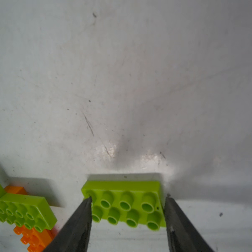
Input: Checking: how far is the loose lime-green brick seen at (128, 187) from my camera right now? Round it. Tell me briefly.
Output: 4 inches from the camera.
